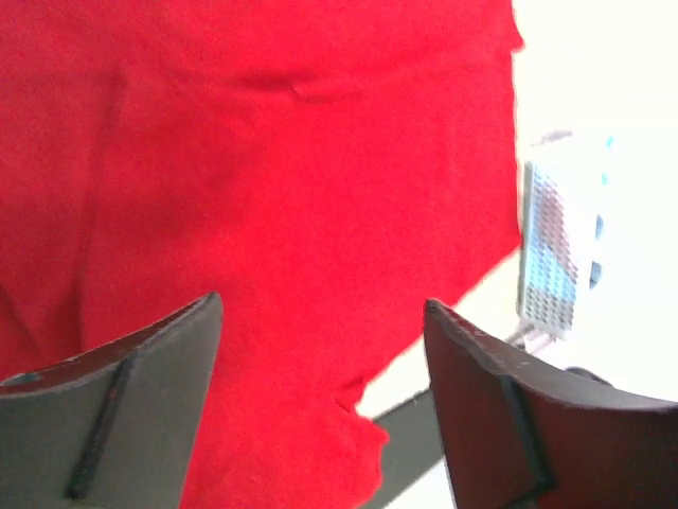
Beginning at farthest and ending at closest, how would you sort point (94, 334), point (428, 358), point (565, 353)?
point (565, 353)
point (94, 334)
point (428, 358)

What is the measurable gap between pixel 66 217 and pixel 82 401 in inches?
6.96

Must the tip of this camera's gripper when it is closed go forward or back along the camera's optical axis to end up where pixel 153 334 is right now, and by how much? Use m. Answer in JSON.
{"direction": "back", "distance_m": 0.046}

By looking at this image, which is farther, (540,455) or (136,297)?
(136,297)

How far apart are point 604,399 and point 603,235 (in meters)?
0.84

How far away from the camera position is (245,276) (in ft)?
0.98

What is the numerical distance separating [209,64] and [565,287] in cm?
56.6

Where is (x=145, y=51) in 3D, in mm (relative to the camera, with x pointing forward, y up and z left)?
(224, 112, 105)

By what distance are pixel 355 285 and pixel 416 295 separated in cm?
10.5

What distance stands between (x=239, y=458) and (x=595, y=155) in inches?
23.99

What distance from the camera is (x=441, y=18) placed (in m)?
0.41

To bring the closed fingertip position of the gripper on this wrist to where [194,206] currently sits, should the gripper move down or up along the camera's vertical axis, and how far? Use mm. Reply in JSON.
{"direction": "up", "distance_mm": 50}

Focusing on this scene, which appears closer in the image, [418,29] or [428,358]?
[428,358]

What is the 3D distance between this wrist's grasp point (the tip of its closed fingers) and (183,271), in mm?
147

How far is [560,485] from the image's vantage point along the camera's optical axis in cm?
6.1

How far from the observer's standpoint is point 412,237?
17.11 inches

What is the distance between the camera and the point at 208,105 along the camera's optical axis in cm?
25.4

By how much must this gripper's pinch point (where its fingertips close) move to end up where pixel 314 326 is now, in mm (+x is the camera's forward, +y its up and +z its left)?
(205, -41, 14)

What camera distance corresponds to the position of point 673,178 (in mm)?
693

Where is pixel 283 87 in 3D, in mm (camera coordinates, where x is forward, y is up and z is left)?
(288, 118, 38)

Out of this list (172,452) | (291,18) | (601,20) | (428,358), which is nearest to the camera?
(172,452)

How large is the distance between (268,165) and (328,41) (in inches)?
4.22

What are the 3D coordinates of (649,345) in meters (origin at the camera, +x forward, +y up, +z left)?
(0.745, -0.160, -0.568)

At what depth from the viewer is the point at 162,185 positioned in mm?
243

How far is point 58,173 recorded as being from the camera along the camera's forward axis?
0.671 ft

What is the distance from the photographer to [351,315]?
0.39m
